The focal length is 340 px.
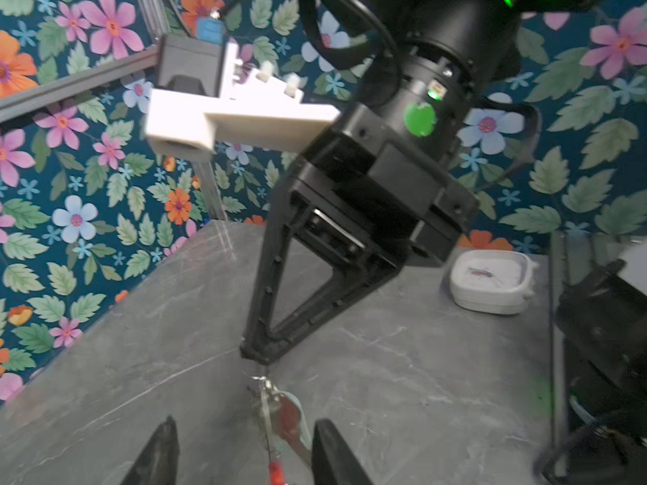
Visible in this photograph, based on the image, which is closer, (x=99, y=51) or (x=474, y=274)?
(x=474, y=274)

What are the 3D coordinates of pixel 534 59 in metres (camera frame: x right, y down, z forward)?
(0.277, -0.234, 0.549)

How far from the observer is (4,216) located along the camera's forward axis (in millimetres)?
485

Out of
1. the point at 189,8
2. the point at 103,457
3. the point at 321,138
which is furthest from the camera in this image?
the point at 189,8

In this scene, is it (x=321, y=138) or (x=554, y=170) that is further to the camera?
(x=554, y=170)

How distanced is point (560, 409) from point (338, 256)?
1.228ft

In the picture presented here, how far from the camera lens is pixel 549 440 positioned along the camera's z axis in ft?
1.30

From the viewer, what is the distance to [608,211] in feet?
2.04

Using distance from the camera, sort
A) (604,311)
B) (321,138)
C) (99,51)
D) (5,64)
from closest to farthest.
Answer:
(321,138) → (604,311) → (5,64) → (99,51)

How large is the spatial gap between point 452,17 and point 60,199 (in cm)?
68.2

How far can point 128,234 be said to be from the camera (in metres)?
0.70

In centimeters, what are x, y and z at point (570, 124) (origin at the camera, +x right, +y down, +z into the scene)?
(33.5, -15.5, 57.7)

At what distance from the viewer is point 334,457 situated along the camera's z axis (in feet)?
0.26

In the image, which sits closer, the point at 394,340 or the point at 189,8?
the point at 394,340

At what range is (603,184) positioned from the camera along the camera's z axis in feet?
1.99

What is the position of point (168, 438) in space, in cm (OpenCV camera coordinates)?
(-3.8, 4.6, 7.9)

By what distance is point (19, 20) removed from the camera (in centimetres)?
48.0

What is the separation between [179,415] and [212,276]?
296 mm

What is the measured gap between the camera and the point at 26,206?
515mm

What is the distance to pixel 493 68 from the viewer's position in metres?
0.18

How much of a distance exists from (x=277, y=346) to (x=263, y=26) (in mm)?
657

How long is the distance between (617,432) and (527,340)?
0.412ft

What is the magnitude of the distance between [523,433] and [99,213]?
0.74m
